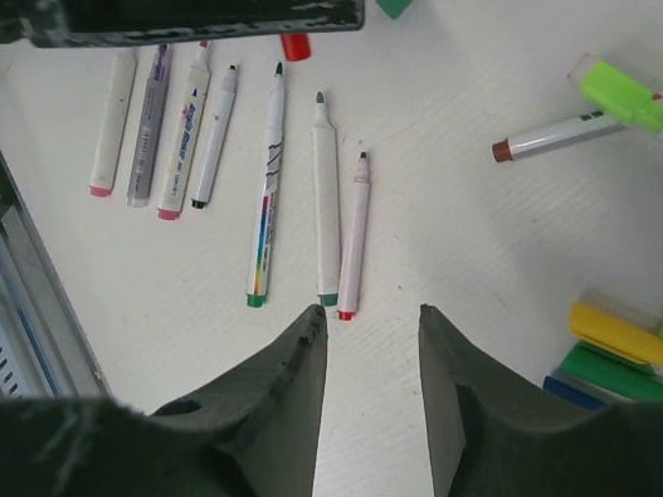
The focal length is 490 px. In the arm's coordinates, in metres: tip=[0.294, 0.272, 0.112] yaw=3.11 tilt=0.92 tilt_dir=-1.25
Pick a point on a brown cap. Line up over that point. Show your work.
Brown cap: at (503, 154)
Where the gripper would land: (457, 287)
Gap right in the image ~ 0.023 m
Gap up in the image ~ 0.061 m
Image right, in the arm's axes = (cos(yaw), sin(yaw)) = (cos(3.11), sin(3.11)) = (-1.000, 0.032)
Image up, in the arm's axes = (-sin(yaw), cos(yaw)) = (-0.032, -1.000)
Move = gap right * image right + gap up * image up = 0.023 * (-1.000, 0.032) + 0.061 * (-0.032, -1.000) = (-0.025, -0.060) m
New position = tip + move = (0.294, 0.272) + (-0.025, -0.060) = (0.269, 0.212) m
Distance to move = sqrt((-0.025)**2 + (-0.060)**2) = 0.065 m
Lined up to begin with (within 0.02 m)? 0.065 >= 0.02, so no
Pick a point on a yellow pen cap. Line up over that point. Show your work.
Yellow pen cap: at (593, 326)
Where the gripper would land: (457, 287)
Gap right in the image ~ 0.060 m
Gap up in the image ~ -0.013 m
Image right, in the arm's axes = (cos(yaw), sin(yaw)) = (cos(3.11), sin(3.11)) = (-1.000, 0.032)
Image up, in the arm's axes = (-sin(yaw), cos(yaw)) = (-0.032, -1.000)
Move = gap right * image right + gap up * image up = 0.060 * (-1.000, 0.032) + (-0.013) * (-0.032, -1.000) = (-0.060, 0.015) m
New position = tip + move = (0.294, 0.272) + (-0.060, 0.015) = (0.234, 0.287) m
Distance to move = sqrt((-0.060)**2 + 0.015**2) = 0.062 m
Lined up to begin with (within 0.02 m)? 0.062 >= 0.02, so no
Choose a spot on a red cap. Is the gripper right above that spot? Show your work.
Red cap: at (296, 43)
Where the gripper would land: (457, 287)
Gap right in the image ~ -0.025 m
Gap up in the image ~ 0.084 m
Image right, in the arm's axes = (cos(yaw), sin(yaw)) = (cos(3.11), sin(3.11)) = (-1.000, 0.032)
Image up, in the arm's axes = (-sin(yaw), cos(yaw)) = (-0.032, -1.000)
Move = gap right * image right + gap up * image up = -0.025 * (-1.000, 0.032) + 0.084 * (-0.032, -1.000) = (0.022, -0.085) m
New position = tip + move = (0.294, 0.272) + (0.022, -0.085) = (0.316, 0.187) m
Distance to move = sqrt(0.022**2 + (-0.085)**2) = 0.088 m
Lined up (within 0.02 m)? 0.088 >= 0.02, so no
